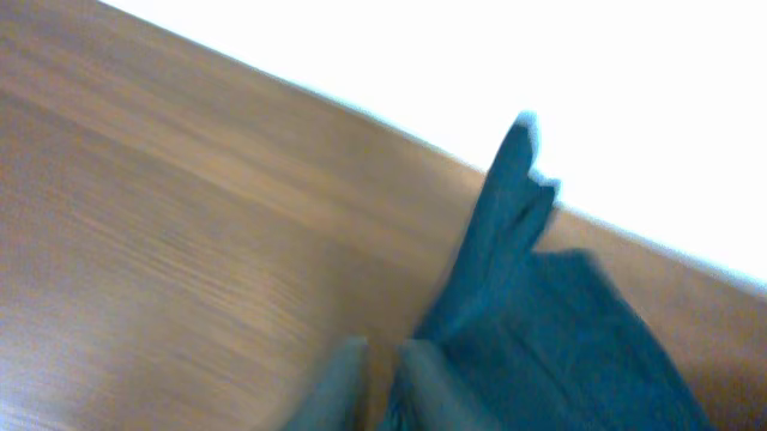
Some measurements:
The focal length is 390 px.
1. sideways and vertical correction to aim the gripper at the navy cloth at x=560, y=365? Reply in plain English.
You'd go 17.3cm to the right and 21.7cm down.
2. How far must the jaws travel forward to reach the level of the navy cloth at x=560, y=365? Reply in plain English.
20.8cm in the pointing direction.
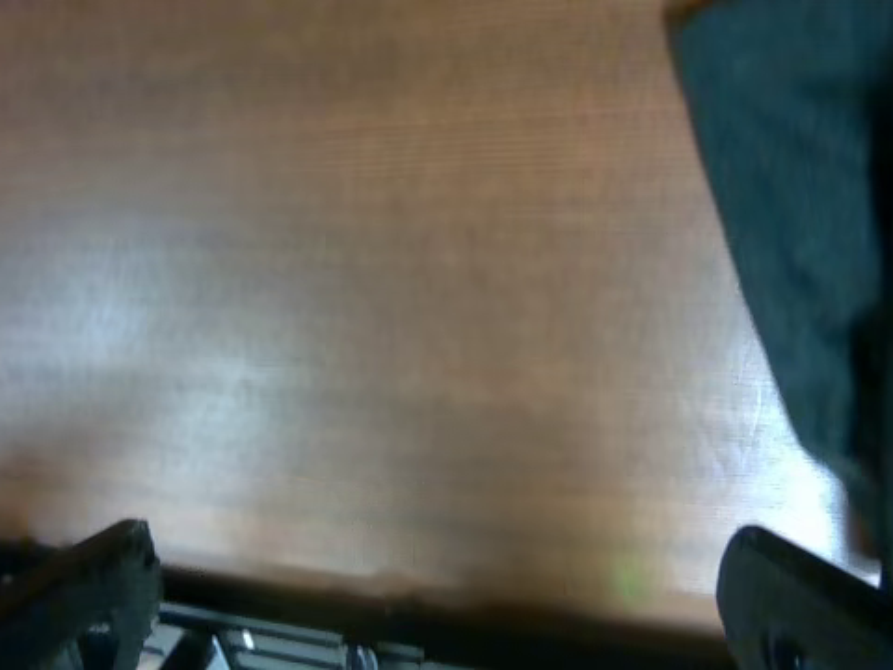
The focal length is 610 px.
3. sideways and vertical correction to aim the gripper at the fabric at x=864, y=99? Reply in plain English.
You'd go 11.6cm to the right and 6.1cm up.
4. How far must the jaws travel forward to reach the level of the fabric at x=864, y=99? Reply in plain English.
10.4cm in the pointing direction.
